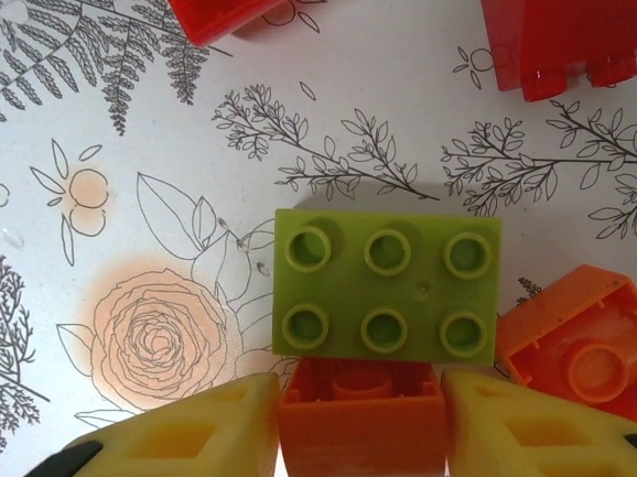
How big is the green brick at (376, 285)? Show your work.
True size ≈ 4.6 cm
Endpoints: (274, 281), (497, 291)
Size in pixels = √((497 - 274)² + (291 - 281)²) = 223 px
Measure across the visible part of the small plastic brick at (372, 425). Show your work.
True size ≈ 3.1 cm
Endpoints: (279, 425), (444, 425)
Size in pixels = 444 - 279 = 165 px
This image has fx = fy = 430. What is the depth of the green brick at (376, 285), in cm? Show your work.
Distance from the camera = focal length · true size / size in pixels = 430 · 4.6 / 223 = 8.9 cm
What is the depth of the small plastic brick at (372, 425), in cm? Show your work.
Distance from the camera = focal length · true size / size in pixels = 430 · 3.1 / 165 = 8.1 cm
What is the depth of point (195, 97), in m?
0.109
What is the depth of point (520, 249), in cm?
10.8
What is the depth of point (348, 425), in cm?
8.0
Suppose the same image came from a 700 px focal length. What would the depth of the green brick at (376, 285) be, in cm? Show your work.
Distance from the camera = focal length · true size / size in pixels = 700 · 4.6 / 223 = 14.4 cm
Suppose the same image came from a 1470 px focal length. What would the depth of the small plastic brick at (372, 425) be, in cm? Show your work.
Distance from the camera = focal length · true size / size in pixels = 1470 · 3.1 / 165 = 27.6 cm
